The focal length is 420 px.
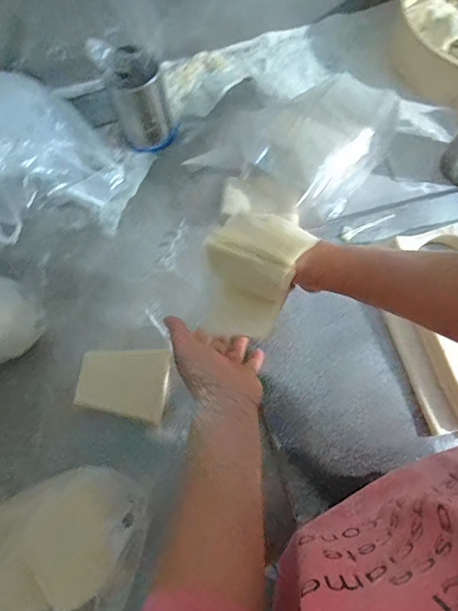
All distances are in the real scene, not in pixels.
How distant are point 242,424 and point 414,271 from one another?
19.2 centimetres

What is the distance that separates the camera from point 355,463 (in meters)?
0.489

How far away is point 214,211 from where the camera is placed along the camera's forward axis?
0.599 meters

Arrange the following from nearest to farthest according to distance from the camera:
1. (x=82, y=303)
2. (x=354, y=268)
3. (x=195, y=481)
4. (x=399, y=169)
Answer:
(x=195, y=481), (x=354, y=268), (x=82, y=303), (x=399, y=169)

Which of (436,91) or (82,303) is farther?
(436,91)

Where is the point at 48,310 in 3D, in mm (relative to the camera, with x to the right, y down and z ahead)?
(-249, 6, 573)

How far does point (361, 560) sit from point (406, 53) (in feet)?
2.417

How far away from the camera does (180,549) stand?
0.966ft

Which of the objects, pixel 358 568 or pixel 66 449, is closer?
pixel 358 568

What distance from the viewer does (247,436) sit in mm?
352

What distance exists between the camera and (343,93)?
1.965 ft

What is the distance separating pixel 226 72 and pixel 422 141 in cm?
34.7

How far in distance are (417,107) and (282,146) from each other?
0.933 ft

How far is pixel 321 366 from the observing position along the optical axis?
1.728 ft

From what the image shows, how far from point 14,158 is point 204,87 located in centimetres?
33.1

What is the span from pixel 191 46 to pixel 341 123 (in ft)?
1.102

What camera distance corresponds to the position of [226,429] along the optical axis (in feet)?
1.146

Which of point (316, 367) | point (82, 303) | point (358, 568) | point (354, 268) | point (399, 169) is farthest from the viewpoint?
point (399, 169)

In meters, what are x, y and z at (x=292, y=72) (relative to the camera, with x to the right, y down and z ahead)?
(0.110, -0.405, 0.726)

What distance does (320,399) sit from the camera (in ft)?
1.688

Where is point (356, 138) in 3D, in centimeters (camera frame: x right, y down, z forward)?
(17.6, -23.1, 57.8)

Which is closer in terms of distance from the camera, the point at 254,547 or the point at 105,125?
the point at 254,547

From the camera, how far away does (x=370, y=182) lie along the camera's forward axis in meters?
0.638
